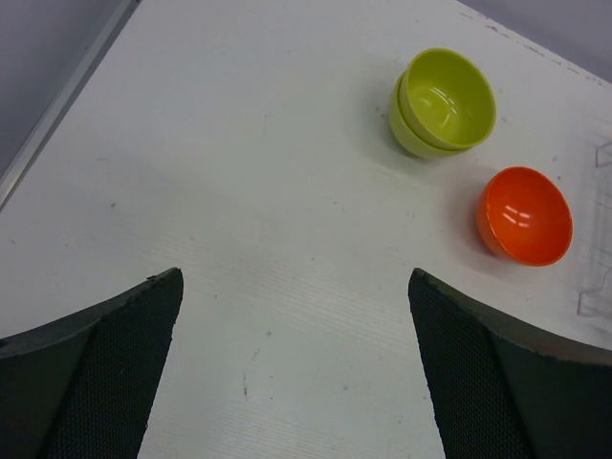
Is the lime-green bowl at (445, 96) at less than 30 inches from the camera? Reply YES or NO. YES
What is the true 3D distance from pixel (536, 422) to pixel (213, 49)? 17.9 inches
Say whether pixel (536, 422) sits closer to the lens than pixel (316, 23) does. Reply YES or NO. YES
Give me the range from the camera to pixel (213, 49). 16.6 inches
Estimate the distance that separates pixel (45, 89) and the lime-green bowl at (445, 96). 17.2 inches
